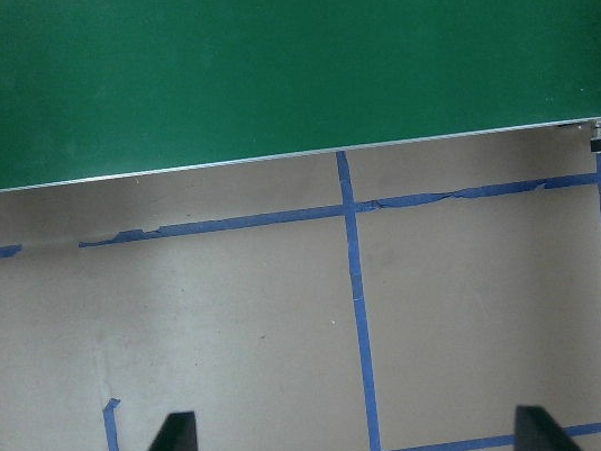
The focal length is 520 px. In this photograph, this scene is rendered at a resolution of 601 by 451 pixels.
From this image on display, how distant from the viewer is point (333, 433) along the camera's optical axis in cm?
49.8

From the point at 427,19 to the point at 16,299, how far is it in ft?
1.430

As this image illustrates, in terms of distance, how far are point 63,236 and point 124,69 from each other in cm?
17.5

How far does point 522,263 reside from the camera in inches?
19.10

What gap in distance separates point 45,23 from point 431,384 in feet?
1.481

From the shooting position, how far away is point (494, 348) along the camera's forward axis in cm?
49.2

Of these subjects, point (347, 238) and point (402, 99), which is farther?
point (347, 238)

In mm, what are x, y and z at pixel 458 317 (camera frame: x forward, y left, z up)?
(489, -151, -88)

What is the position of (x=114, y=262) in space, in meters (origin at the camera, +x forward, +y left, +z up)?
(0.485, 0.172, -0.034)

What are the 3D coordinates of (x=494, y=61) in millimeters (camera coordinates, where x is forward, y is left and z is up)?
(399, -151, 127)

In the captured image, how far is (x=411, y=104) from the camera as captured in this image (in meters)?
0.401

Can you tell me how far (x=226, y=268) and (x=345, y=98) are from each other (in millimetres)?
192

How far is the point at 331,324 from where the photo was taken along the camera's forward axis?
49.0cm

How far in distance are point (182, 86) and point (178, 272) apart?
174 millimetres

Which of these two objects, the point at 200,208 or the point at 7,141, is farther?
the point at 200,208

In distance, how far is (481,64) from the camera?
399 mm

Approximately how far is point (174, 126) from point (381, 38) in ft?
0.565

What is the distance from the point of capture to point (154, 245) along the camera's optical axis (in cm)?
48.3

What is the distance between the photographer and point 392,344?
49.2 cm

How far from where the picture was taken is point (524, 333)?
1.610 ft

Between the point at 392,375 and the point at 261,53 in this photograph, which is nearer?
the point at 261,53
